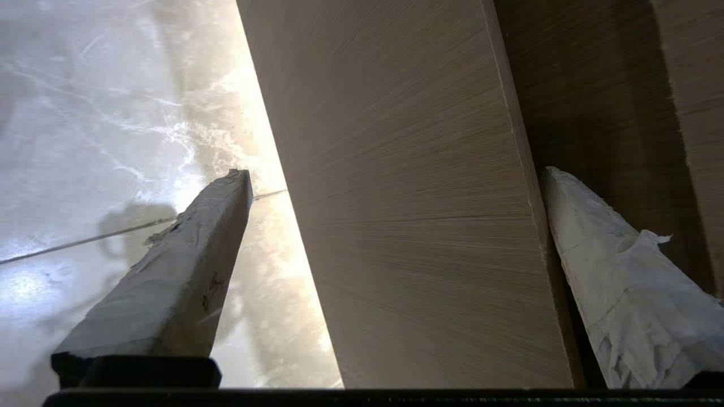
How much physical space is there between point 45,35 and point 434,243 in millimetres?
508

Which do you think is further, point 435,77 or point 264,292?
point 264,292

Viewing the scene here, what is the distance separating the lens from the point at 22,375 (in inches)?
15.83

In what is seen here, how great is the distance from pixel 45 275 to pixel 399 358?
42.9 cm

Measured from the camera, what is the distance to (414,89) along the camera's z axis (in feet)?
0.47

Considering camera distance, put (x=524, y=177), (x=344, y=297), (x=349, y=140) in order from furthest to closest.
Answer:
(x=344, y=297)
(x=349, y=140)
(x=524, y=177)

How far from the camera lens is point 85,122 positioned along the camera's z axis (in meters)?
0.42

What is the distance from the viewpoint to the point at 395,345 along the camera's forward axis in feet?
0.71

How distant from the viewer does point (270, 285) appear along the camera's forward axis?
1.622 feet

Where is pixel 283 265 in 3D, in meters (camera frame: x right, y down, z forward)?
(-0.112, 0.084, 0.500)

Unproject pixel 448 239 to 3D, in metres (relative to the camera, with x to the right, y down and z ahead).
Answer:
(0.034, 0.014, 0.149)

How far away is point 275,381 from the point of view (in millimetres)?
500

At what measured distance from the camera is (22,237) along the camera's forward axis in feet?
1.32

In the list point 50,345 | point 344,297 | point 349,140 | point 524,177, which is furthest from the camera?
point 50,345

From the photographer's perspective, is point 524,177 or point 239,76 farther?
point 239,76

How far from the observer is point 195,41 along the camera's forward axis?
1.517 ft

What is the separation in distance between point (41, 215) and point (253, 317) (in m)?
0.27

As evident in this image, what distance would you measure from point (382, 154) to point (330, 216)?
85 millimetres

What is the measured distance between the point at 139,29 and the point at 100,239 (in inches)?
10.17

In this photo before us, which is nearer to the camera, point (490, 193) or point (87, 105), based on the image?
point (490, 193)

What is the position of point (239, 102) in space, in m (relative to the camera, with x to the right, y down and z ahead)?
(-0.165, -0.135, 0.480)

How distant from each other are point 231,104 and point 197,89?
43 mm

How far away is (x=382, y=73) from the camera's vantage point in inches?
6.31
